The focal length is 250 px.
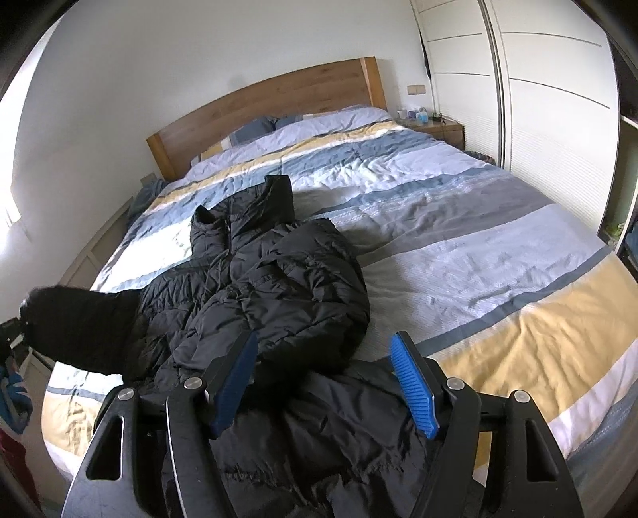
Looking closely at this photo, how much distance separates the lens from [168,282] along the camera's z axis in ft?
1.587

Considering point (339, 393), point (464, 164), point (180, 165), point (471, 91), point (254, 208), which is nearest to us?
point (339, 393)

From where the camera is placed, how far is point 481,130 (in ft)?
3.987

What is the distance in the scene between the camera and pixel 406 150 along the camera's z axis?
0.838 metres

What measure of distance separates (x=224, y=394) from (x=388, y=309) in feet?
0.989

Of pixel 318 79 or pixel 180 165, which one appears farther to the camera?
pixel 180 165

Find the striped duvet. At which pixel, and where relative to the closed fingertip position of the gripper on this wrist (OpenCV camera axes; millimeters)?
[458,247], offset (237, -77, 261)

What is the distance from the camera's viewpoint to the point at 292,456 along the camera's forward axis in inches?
7.38

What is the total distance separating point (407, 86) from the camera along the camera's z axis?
1469mm

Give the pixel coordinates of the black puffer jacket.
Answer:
(259,287)

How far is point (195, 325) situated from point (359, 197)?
479 millimetres

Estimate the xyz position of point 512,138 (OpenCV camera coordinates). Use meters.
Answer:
(1.107, -0.774, 0.965)

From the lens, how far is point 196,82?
1.215m

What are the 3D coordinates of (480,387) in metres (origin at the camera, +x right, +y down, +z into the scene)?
(0.187, 0.141, 0.226)

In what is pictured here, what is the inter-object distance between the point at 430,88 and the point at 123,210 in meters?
2.745

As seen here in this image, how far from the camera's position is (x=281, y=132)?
1.331m

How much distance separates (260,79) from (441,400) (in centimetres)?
192.8

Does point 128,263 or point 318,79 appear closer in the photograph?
point 128,263

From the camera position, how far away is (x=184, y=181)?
1357 millimetres
